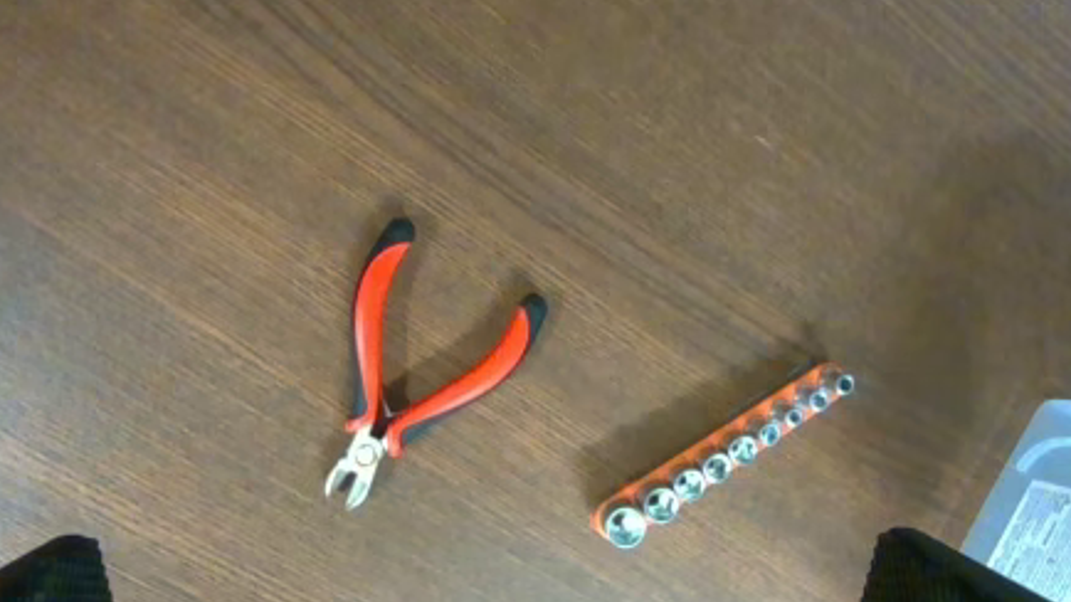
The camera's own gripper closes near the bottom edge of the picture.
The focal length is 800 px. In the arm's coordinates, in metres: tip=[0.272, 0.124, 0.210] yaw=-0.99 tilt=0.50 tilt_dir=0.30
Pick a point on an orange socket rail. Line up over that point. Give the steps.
Orange socket rail: pixel (642, 509)
Going straight down, the gripper lands at: (407, 391)
Gap right in the picture ≈ 0.094 m
Gap up in the picture ≈ -0.047 m
Picture right, in the arm's axes = (cos(yaw), sin(yaw)) = (cos(-0.99), sin(-0.99)) = (0.549, -0.836)
Picture up, in the arm's axes = (-sin(yaw), cos(yaw)) = (0.836, 0.549)
Move = gap right * picture right + gap up * picture up = 0.094 * (0.549, -0.836) + (-0.047) * (0.836, 0.549) = (0.012, -0.104) m
New position = tip + move = (0.272, 0.124) + (0.012, -0.104) = (0.284, 0.020) m
Distance to move = sqrt(0.012^2 + (-0.104)^2) = 0.105 m
Lined up already (within 0.02 m)? 0.105 >= 0.02, so no
